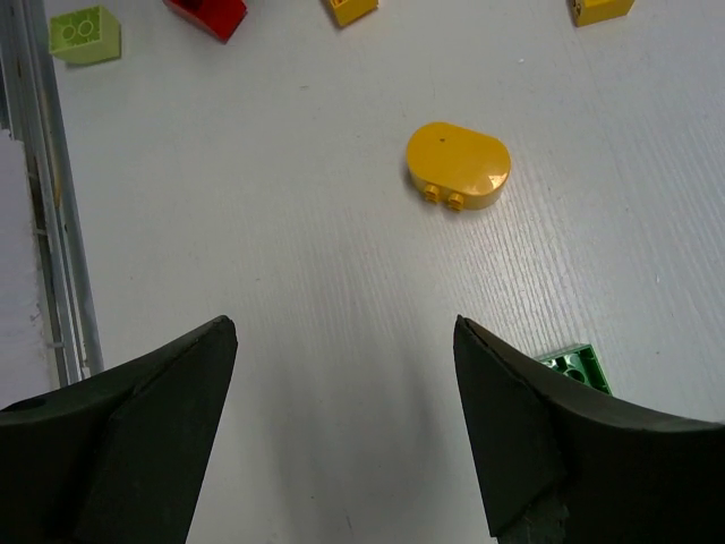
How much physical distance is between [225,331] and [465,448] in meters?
0.192

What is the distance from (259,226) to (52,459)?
267mm

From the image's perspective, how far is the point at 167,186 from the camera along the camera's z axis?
0.338 metres

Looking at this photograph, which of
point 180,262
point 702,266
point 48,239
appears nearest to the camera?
point 702,266

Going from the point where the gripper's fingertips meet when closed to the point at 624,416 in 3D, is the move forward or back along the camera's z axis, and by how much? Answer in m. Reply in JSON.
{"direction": "back", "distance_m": 0.078}

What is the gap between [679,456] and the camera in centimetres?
4.7

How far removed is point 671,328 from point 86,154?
0.439 metres

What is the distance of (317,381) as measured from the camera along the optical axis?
0.298 meters

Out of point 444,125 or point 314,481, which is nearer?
point 444,125

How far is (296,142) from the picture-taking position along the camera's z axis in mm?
321

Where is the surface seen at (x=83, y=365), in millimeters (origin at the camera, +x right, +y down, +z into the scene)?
(-214, 66, 336)

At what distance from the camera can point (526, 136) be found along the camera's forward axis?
0.290 metres

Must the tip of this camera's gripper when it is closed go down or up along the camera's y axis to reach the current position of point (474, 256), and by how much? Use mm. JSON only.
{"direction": "up", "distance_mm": 31}

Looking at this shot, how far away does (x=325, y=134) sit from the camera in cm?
31.8

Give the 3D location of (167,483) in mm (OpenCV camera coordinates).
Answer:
(-44, 46, 99)

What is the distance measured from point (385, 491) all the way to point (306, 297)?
0.136 meters

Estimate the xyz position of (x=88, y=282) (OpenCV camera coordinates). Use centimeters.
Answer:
(-21.4, 0.3, 34.3)

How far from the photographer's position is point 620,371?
263 millimetres

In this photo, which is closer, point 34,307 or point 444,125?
point 444,125

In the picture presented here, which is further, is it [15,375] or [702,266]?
[15,375]

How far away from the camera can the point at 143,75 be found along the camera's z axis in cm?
35.5

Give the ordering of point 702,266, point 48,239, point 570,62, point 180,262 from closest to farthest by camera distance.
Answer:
point 702,266 → point 570,62 → point 180,262 → point 48,239

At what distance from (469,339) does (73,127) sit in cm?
38.5

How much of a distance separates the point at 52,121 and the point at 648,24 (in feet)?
1.499

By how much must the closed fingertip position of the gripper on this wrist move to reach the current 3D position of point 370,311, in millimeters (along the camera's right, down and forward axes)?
(12, 5, 147)

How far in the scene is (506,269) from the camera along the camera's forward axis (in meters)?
0.283

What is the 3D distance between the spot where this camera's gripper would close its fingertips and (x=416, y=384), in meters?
0.151
